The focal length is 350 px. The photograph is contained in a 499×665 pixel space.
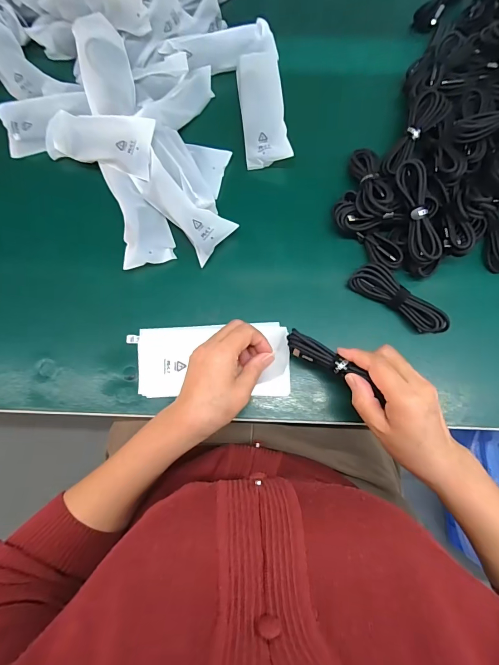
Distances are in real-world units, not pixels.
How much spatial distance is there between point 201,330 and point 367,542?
26.9cm

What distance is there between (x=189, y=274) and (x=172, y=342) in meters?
0.086

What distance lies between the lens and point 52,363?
402 mm

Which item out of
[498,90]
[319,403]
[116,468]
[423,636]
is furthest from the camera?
[498,90]

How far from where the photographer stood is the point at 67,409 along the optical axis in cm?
38.4

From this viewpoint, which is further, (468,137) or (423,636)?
(468,137)

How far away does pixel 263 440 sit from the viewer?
0.420 meters

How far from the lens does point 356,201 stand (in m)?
0.404

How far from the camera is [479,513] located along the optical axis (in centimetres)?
30.3

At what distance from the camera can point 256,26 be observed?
18.00 inches

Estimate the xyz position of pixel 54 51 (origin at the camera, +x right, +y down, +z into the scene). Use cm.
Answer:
(-26.4, -38.1, 47.7)

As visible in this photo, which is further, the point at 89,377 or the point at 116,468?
the point at 89,377

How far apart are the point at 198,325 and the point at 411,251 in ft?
0.843

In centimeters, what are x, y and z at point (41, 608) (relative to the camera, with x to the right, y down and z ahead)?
(-15.0, 19.9, 25.3)

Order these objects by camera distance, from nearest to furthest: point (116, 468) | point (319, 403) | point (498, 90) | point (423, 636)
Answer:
1. point (423, 636)
2. point (116, 468)
3. point (319, 403)
4. point (498, 90)

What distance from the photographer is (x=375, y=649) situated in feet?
0.578

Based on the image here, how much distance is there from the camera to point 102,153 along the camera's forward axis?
42.1 cm

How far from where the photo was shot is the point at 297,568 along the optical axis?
209mm

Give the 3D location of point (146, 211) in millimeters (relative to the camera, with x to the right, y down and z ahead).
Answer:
(-121, -143, 415)

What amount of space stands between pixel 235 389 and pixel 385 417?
13.9cm

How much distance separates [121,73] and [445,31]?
42.0 centimetres

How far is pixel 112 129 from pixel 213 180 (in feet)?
0.404

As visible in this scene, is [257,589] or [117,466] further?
[117,466]
